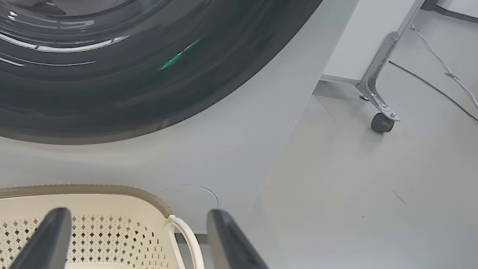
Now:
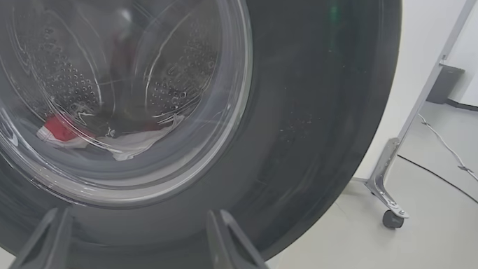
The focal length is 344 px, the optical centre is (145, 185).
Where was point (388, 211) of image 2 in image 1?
[379, 114]
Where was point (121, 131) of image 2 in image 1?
out of view
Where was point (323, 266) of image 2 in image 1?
[311, 170]
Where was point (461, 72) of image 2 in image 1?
out of view
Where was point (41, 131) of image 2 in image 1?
out of view
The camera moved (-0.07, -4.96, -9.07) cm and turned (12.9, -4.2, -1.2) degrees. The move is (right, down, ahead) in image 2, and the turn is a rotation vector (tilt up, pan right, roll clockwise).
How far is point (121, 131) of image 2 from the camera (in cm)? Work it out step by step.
Same point in image 1: out of view, so can't triangulate
Depth ≈ 46.3 cm
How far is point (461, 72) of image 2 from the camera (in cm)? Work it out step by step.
Same point in image 1: out of view, so can't triangulate
Depth ≈ 250.5 cm
